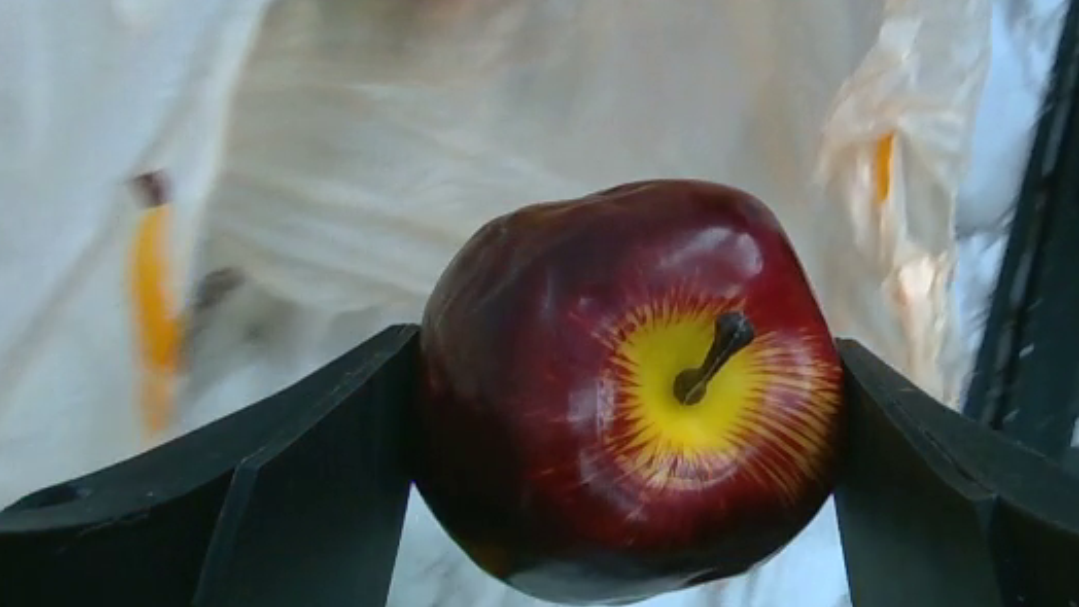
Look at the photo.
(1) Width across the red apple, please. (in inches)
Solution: 2.6 in.
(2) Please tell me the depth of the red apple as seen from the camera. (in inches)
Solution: 4.4 in.
